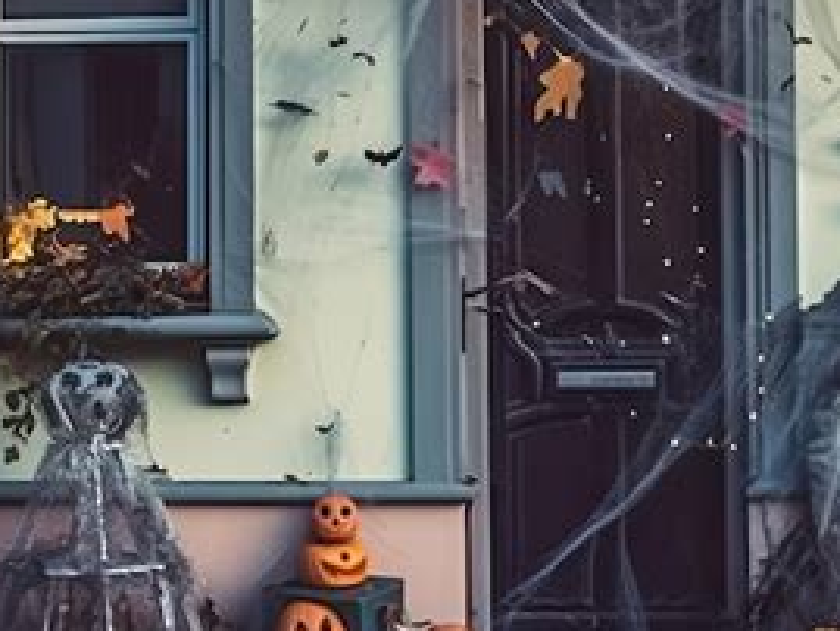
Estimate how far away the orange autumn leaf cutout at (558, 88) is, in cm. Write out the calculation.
Opposite edges: (560, 54), (548, 120)
Real span: about 23.6 cm
Span in the image = sqrt((560 - 548)^2 + (120 - 54)^2) = 67 px
Focal length: about 2300 px
Distance from the camera = focal length * real span / span in the image = 2300 * 23.6 / 67 = 810.1 cm
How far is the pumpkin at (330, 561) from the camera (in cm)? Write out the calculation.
Opposite edges: (299, 565), (370, 565)
Real span: about 22.8 cm
Span in the image = 370 - 299 = 71 px
Distance from the camera = focal length * real span / span in the image = 2300 * 22.8 / 71 = 738.6 cm
